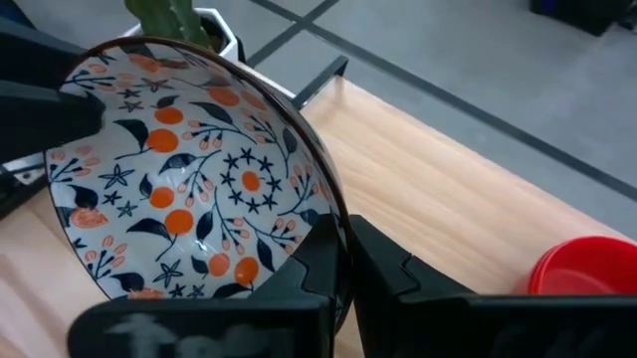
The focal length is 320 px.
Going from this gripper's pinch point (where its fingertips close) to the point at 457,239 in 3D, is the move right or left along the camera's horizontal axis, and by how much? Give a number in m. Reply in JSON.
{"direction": "right", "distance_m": 0.116}

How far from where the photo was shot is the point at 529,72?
188.2cm

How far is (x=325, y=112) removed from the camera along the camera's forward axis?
0.355 metres

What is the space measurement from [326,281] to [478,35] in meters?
2.399

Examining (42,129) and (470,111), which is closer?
(42,129)

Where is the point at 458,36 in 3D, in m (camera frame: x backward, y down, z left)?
(-2.019, -0.897, -0.886)

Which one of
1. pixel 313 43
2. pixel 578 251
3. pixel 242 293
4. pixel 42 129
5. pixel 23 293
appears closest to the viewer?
pixel 42 129

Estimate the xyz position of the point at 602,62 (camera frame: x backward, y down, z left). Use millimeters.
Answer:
(-1941, -708, -1729)

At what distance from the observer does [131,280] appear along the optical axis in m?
0.138

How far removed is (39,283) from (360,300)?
48.9 cm

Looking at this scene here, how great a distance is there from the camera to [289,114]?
0.299 feet

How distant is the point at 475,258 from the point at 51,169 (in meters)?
0.300

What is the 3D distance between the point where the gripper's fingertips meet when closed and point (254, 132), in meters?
0.054

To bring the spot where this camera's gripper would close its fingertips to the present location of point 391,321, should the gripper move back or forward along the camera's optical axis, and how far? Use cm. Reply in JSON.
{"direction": "back", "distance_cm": 4.5}

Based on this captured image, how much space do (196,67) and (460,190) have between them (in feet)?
0.919

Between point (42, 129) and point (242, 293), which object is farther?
point (242, 293)

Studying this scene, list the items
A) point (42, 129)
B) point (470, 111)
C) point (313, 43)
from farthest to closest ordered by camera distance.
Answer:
point (313, 43), point (470, 111), point (42, 129)

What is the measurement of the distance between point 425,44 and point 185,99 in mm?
2136

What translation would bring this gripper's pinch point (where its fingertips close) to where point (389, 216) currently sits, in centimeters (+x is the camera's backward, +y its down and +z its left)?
(-19.2, 1.6, -5.7)

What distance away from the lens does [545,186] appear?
59.07 inches

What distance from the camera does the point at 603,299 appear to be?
0.118 feet

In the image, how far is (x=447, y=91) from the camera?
1.783 meters

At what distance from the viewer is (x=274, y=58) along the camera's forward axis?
6.162 ft

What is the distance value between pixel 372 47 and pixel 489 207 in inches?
72.49

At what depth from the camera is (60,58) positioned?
0.408 ft

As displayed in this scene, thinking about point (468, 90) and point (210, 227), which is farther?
point (468, 90)

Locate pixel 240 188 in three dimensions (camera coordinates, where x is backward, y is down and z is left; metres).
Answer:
(-0.140, 0.004, 0.033)
